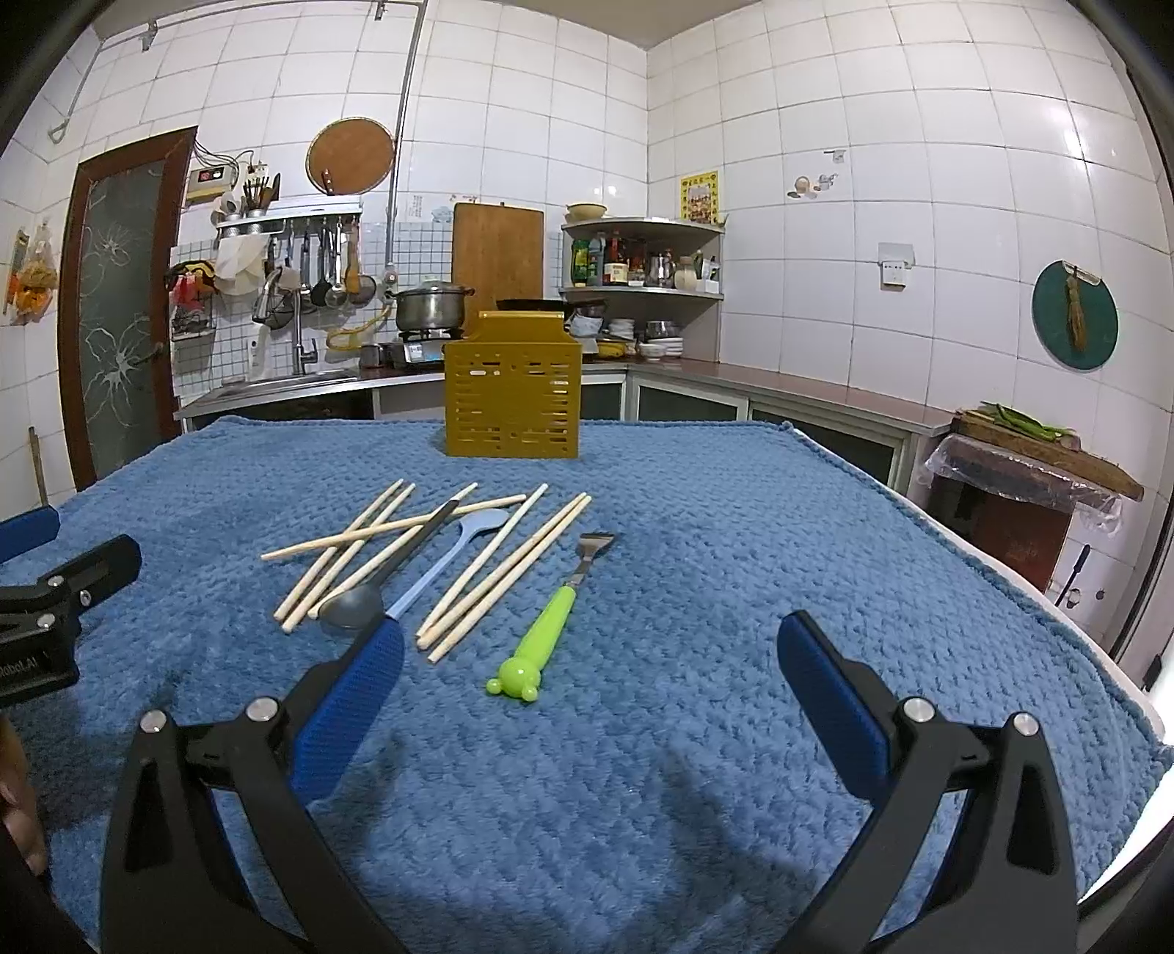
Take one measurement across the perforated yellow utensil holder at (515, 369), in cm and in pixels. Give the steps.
True size: about 15.0 cm
Opposite edges: (445, 383), (580, 385)
Size in pixels = sqrt((580 - 445)^2 + (385 - 383)^2) = 135 px
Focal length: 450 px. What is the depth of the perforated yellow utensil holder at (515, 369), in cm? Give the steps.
Distance = focal length * true size / size in pixels = 450 * 15.0 / 135 = 50.0 cm
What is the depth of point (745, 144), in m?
1.538
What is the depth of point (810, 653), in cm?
8.6
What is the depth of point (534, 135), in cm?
166.6
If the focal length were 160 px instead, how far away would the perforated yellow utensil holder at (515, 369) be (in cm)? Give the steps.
Distance = focal length * true size / size in pixels = 160 * 15.0 / 135 = 17.8 cm
